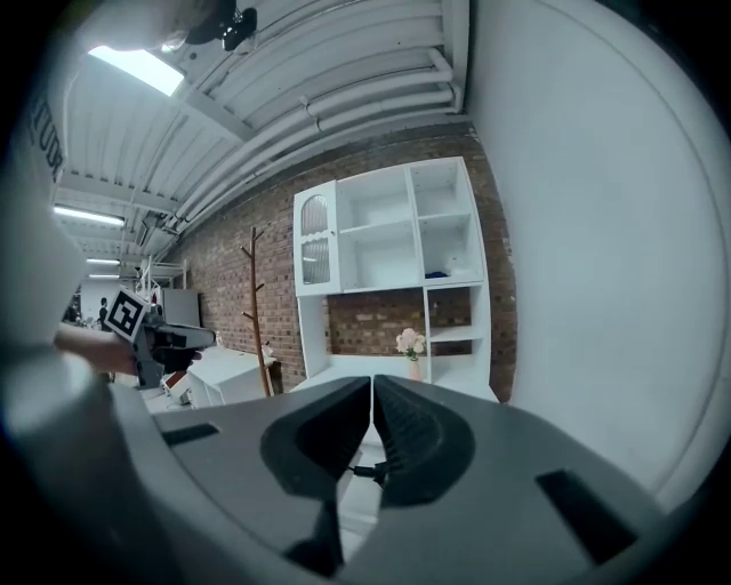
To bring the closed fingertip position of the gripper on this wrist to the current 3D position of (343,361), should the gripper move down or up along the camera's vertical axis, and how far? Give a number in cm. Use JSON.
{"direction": "down", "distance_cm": 42.9}

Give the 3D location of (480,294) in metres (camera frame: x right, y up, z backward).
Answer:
(0.521, -0.012, -0.748)

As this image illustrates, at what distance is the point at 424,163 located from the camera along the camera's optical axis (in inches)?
29.84

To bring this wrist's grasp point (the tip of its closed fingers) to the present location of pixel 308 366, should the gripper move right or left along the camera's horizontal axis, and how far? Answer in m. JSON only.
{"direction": "left", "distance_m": 0.370}

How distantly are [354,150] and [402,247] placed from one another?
3.270 ft

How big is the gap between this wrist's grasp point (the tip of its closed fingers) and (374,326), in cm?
107.0

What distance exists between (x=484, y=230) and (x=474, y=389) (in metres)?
0.934

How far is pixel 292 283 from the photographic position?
1356 mm

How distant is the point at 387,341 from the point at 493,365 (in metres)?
0.732

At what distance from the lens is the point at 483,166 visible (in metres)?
0.942

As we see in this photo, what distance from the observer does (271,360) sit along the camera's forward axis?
1349 mm

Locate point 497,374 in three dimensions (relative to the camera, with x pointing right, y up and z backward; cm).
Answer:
(83.3, -54.7, -93.1)

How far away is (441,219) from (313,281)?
2.436 ft

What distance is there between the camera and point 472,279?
71.1cm

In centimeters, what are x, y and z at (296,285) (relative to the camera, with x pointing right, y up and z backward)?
(-43.3, 3.8, -94.9)

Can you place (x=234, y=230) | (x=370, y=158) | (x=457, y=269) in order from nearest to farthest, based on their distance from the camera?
1. (x=457, y=269)
2. (x=370, y=158)
3. (x=234, y=230)

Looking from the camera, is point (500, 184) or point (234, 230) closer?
point (500, 184)

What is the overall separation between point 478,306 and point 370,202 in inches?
36.16

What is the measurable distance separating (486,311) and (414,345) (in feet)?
1.202

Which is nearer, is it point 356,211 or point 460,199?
point 460,199

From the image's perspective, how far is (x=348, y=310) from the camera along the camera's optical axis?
121.0 cm

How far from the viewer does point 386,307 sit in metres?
1.136

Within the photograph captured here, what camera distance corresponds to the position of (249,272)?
4.995 feet

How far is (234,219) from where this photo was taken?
1636mm

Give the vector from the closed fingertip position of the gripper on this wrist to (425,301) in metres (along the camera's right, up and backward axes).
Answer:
(0.256, 0.010, -0.669)

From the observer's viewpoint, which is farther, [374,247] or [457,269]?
[374,247]

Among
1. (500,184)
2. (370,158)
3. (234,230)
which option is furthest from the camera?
(234,230)
